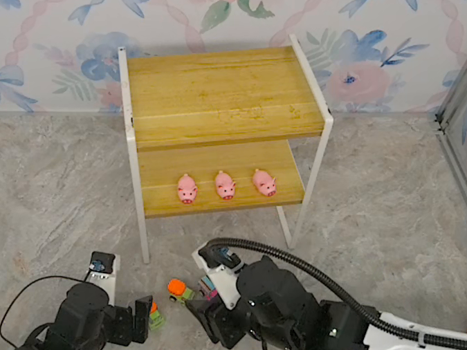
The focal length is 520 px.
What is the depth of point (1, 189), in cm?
109.8
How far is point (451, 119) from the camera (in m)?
1.23
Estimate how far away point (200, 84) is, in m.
0.81
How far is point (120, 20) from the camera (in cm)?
105.8
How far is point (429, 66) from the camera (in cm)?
114.4
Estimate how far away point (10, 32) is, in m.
1.08
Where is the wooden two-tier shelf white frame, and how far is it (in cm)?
(202, 116), 76.8 cm
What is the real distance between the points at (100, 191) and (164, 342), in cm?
35.1
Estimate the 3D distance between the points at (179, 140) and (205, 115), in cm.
6.6
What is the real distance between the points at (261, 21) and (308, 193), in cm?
40.4
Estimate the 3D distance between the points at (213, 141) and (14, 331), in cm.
49.2
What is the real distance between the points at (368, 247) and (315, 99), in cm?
39.6
